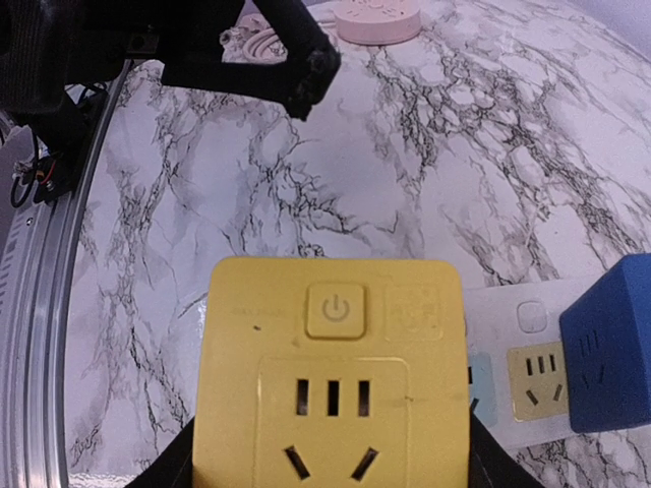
> Tell me if the surface at <195, 194> is nearer to the camera than 20 cm. Yes or no?
No
> Checking: how far is the surface at <304, 286> from my camera right now?
About 7.7 cm
> What is the distance between the surface at <153, 162> and the surface at <407, 173>, measured point to point?
About 22.7 cm
